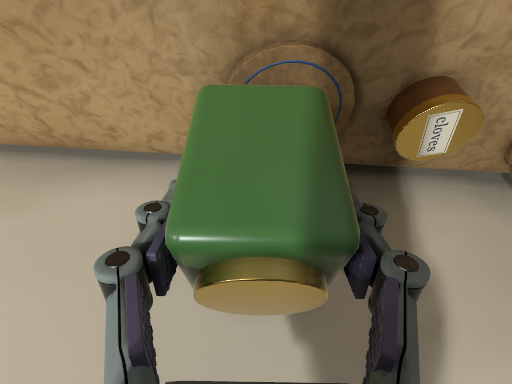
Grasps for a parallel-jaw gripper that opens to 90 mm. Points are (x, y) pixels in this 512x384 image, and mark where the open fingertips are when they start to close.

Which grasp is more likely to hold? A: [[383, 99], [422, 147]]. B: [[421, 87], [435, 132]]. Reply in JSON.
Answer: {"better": "A", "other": "too_narrow"}

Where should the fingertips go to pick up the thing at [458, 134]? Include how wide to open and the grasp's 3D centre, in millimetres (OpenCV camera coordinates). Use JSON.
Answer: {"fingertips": [[375, 139], [486, 81]], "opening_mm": 75, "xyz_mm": [125, -58, 200]}

